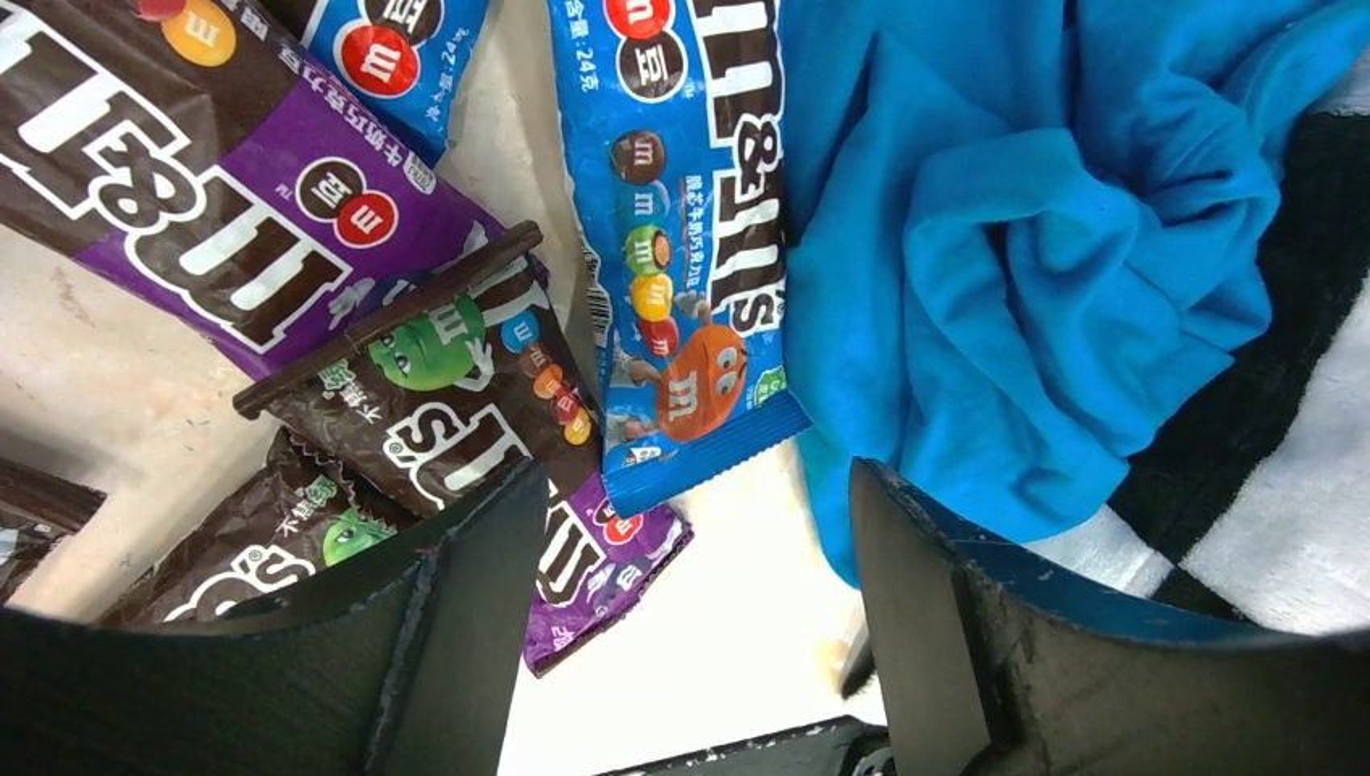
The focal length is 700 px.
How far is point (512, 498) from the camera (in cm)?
12.6
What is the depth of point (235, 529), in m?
0.143
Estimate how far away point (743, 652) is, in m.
0.267
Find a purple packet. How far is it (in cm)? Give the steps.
Location: (207, 170)
Edge pixels: (104, 277), (307, 53)
Size in the image = sqrt((307 - 104)^2 + (277 - 53)^2) = 302 px
Actual size: about 5.0 cm
Distance = focal length * actual size / size in the image = 700 * 5.0 / 302 = 11.6 cm
